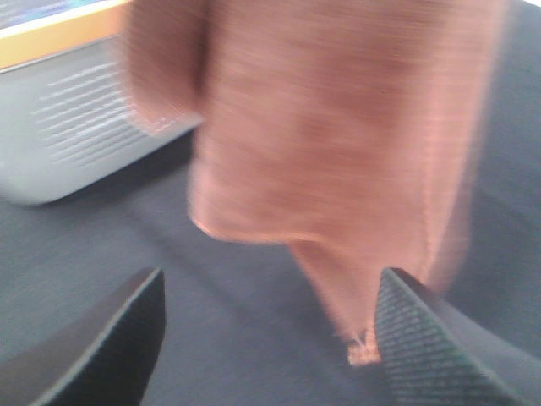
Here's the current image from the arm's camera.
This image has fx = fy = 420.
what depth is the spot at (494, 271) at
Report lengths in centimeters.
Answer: It's 42.6 cm away.
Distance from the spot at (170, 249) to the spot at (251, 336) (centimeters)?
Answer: roughly 11.8 cm
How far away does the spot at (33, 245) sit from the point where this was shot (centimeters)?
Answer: Somewhere near 40.8 cm.
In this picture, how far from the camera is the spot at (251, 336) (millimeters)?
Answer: The camera is 364 mm from the spot at (251, 336).
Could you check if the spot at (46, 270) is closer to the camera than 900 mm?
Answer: yes
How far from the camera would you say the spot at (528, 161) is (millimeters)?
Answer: Approximately 541 mm.
